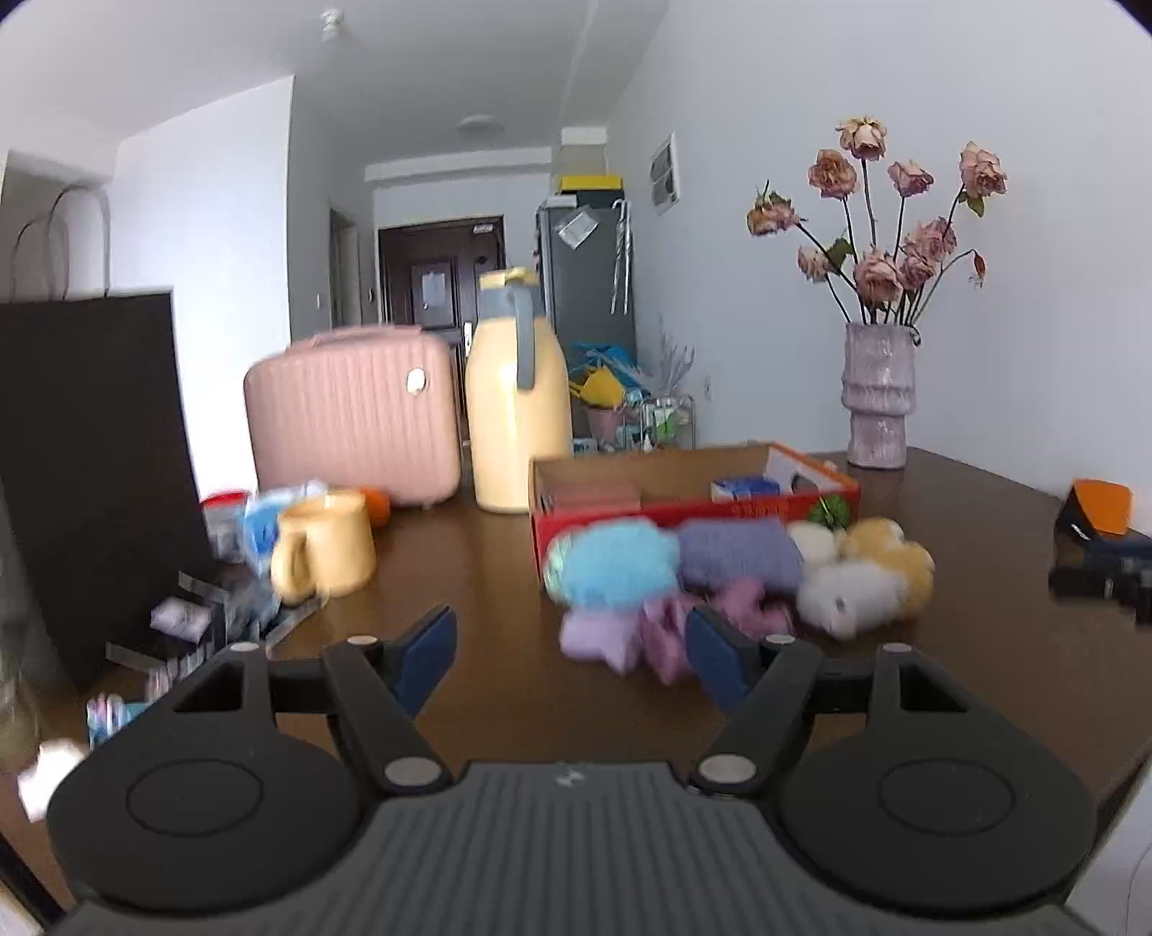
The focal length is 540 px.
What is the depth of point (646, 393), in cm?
262.2
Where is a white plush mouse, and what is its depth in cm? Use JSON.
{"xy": [846, 599], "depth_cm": 34.8}
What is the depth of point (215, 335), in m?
2.451
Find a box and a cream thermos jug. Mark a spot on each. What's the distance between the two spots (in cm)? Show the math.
Box: pixel (674, 479), depth ≈ 69.9 cm
Cream thermos jug: pixel (513, 375), depth ≈ 65.2 cm
Difference in the image plane ≈ 24.2 cm
Depth difference = 69.9 - 65.2 = 4.7 cm
Straight-line distance = sqrt(difference in the image plane^2 + depth difference^2) = sqrt(24.2^2 + 4.7^2) = 24.7 cm
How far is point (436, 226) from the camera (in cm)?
451.2
